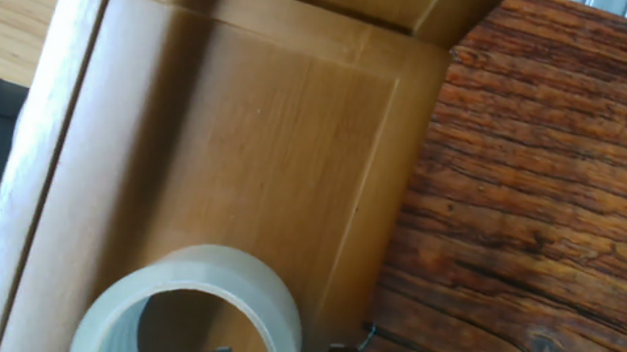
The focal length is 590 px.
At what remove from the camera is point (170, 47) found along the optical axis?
306 millimetres

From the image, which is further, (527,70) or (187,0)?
(527,70)

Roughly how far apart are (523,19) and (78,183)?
0.446m

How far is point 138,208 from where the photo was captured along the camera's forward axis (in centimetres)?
30.9

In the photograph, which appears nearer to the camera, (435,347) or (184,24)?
(184,24)

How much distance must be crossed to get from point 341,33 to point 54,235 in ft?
0.600

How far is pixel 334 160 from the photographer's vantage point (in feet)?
1.009

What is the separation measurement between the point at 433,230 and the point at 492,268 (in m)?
0.067

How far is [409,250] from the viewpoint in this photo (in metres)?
0.576

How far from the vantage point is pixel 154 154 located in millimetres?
308

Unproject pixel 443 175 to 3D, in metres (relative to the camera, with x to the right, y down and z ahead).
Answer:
(0.125, 0.000, 0.576)

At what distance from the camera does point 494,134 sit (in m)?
0.576

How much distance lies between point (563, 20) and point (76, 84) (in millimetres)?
459

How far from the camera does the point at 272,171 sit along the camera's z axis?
30.8cm

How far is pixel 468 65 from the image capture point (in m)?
0.576

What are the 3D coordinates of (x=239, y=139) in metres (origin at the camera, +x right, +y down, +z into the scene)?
(-0.038, -0.019, 0.308)

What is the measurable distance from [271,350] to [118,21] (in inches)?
7.21

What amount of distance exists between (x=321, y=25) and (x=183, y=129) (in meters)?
0.089

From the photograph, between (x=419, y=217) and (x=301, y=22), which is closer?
(x=301, y=22)

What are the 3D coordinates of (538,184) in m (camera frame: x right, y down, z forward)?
(0.214, 0.008, 0.576)

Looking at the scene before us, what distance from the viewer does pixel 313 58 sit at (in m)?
0.306
